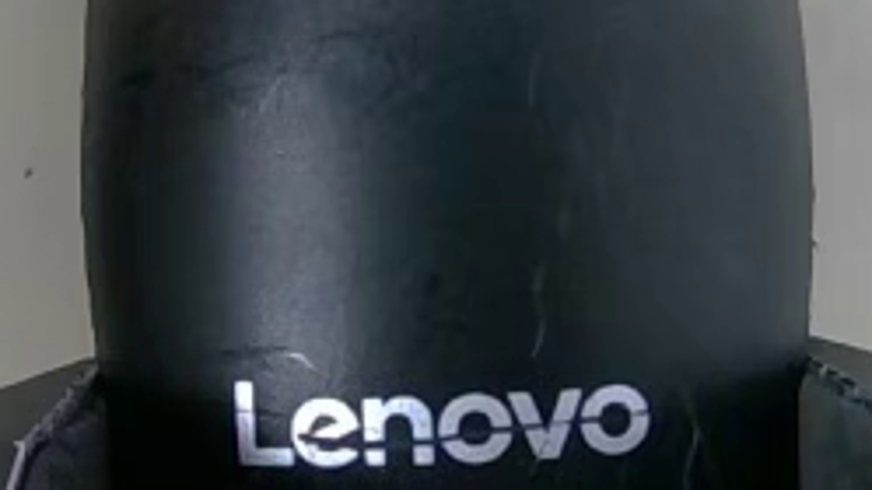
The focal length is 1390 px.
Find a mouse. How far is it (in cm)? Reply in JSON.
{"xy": [450, 124], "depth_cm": 8.9}
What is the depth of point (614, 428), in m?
0.086
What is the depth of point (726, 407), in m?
0.089
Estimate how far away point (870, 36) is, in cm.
13.7
